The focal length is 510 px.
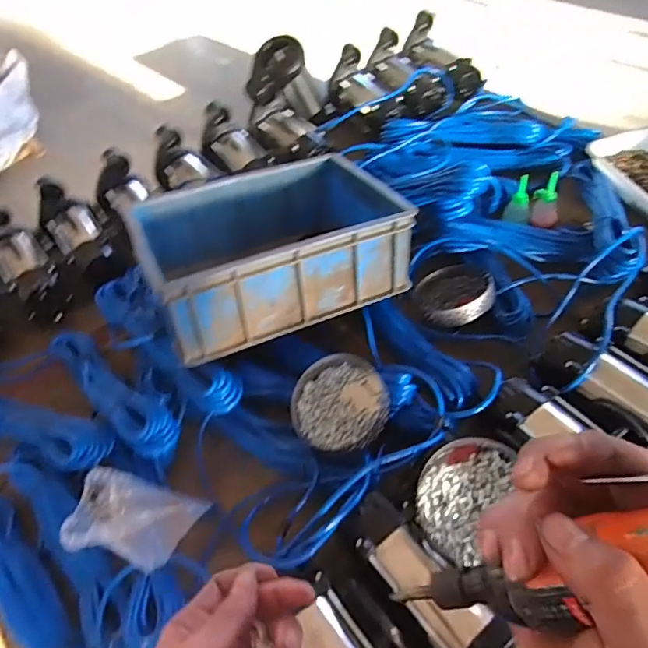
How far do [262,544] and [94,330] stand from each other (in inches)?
20.45

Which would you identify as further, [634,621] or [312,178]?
[312,178]

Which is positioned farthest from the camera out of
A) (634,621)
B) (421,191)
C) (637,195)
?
(637,195)

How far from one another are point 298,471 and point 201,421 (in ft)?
0.606

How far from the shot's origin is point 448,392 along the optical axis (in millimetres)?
764

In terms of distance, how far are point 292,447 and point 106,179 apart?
77.5cm

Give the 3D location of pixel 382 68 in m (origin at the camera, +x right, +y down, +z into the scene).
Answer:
(0.160, -0.693, 1.396)

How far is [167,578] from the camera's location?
0.631 meters

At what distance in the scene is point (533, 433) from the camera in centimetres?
67.9

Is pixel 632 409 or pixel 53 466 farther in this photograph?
pixel 53 466

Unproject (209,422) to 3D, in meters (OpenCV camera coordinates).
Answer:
(-0.174, 0.149, 0.779)

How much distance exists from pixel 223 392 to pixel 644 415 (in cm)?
57.6

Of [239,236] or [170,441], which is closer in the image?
[170,441]

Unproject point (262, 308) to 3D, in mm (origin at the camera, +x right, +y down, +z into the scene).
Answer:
(-91, -23, 762)

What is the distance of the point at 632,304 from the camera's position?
79.7cm

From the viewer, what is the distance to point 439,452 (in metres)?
0.630

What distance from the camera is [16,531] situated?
2.345ft

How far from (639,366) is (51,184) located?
3.714 ft

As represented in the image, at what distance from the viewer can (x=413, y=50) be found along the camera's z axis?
144.5 centimetres

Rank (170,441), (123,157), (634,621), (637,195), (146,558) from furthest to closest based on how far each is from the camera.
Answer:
(123,157)
(637,195)
(170,441)
(146,558)
(634,621)

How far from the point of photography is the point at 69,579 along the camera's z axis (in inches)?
26.18

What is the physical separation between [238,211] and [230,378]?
35.6 centimetres

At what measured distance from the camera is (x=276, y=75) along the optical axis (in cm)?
121.7
